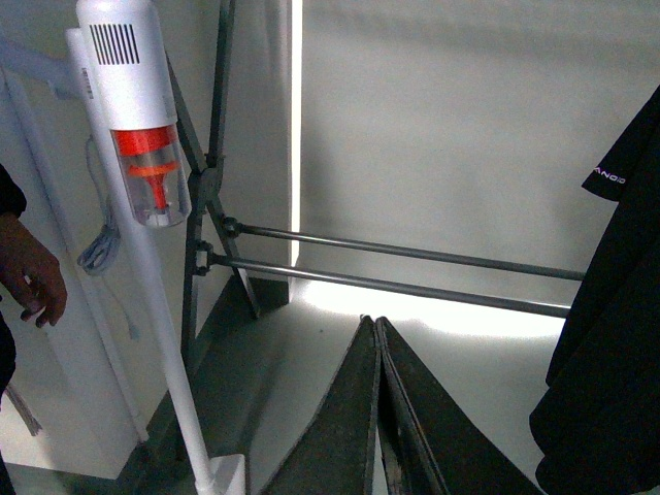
The z-distance from the camera to pixel [143, 301] is 77.8 cm.
Looking through the camera, pixel [347, 427] is about 6.5 cm away.
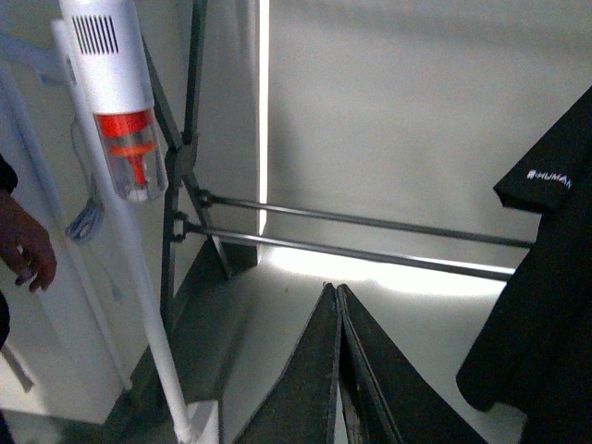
The z-distance from the camera to pixel [379, 357] is 7.2 cm.
Looking through the camera, pixel [154, 165] is about 66.9 cm away.
